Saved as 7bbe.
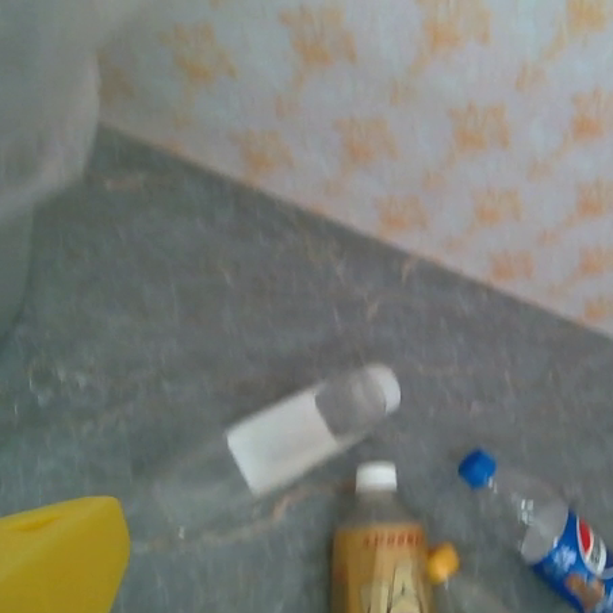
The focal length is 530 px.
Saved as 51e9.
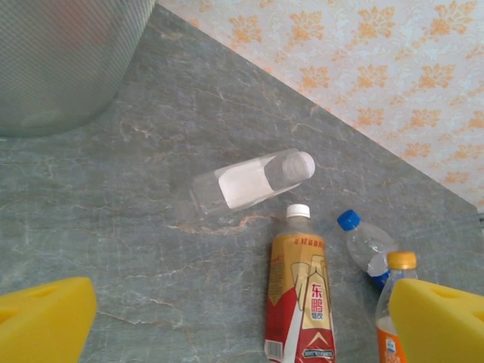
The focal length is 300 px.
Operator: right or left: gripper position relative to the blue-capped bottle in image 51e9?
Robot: left
